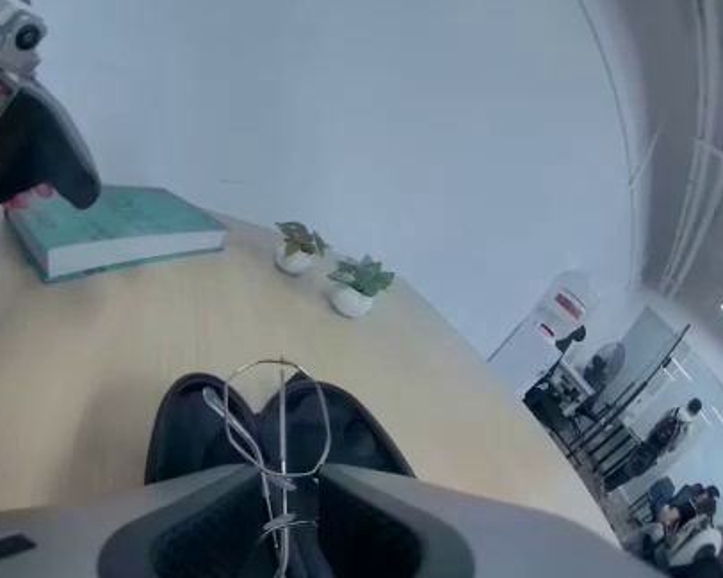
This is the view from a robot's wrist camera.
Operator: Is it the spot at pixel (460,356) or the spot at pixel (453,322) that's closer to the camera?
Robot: The spot at pixel (460,356), it seems.
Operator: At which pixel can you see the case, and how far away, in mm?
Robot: (184,425), 110 millimetres
